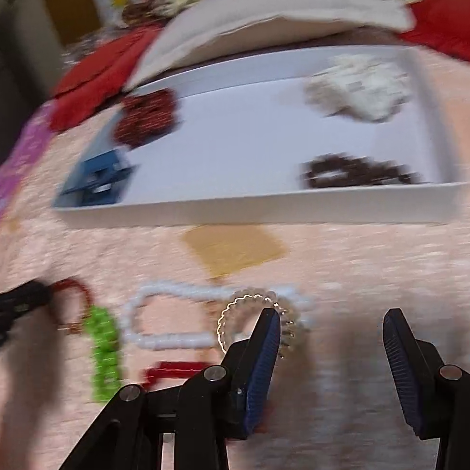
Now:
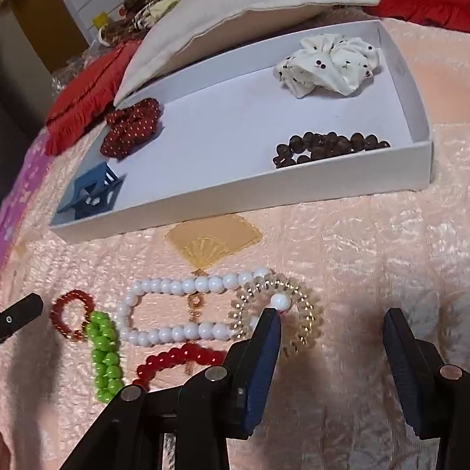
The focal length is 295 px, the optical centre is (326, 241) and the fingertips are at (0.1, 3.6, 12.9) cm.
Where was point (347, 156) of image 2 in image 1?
[382, 187]
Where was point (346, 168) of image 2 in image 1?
[379, 198]
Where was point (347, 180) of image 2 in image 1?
[377, 209]
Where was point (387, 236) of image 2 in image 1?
[410, 266]
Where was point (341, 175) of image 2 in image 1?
[373, 203]
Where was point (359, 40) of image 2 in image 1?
[392, 66]
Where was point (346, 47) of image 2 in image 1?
[378, 71]
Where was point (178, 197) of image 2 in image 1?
[200, 201]
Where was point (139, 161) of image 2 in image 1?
[153, 153]
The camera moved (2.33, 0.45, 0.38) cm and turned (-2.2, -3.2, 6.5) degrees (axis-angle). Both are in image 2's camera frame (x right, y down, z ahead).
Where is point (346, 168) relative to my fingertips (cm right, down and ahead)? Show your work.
Same point in image 1: (379, 198)
Lens distortion: small
Without the rotation = (379, 198) rotated by (2.2, 3.2, -6.5) degrees = (391, 179)
Shift in x = 391 - 346 = 45 px
Pixels from centre = 391 - 326 = 65 px
Depth = (focal length * move right - pixels from centre * move ahead) / shift = (295 * 2.33 - 65 * 0.38) / 45 = (687.35 - 24.7) / 45 = 662.65 / 45 = 14.7 cm
Right of the camera = (x - centre x) * depth / focal length = (346 - 326) * 14.7 / 295 = 1.0 cm
Down from the camera = (y - centre y) * depth / focal length = (168 - 241) * 14.7 / 295 = -3.6 cm
From the fingertips = (right, down, depth) - fingertips = (1.0, -3.6, 14.7) - (0.1, 3.6, 12.9) = (0.9, -7.2, 1.8) cm
Between the fingers? no
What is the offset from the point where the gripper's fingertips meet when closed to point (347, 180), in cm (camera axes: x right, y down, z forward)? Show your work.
Same point in image 1: (377, 209)
Lens distortion: small
Without the rotation = (377, 209) rotated by (2.2, 3.2, -6.5) degrees = (390, 190)
Shift in x = 390 - 347 = 43 px
Pixels from centre = 390 - 326 = 64 px
Depth = (focal length * move right - pixels from centre * move ahead) / shift = (295 * 2.33 - 64 * 0.38) / 43 = (687.35 - 24.32) / 43 = 663.03 / 43 = 15.4 cm
Right of the camera = (x - centre x) * depth / focal length = (347 - 326) * 15.4 / 295 = 1.1 cm
Down from the camera = (y - centre y) * depth / focal length = (180 - 241) * 15.4 / 295 = -3.2 cm
From the fingertips = (right, down, depth) - fingertips = (1.1, -3.2, 15.4) - (0.1, 3.6, 12.9) = (1.0, -6.8, 2.5) cm
Between the fingers? no
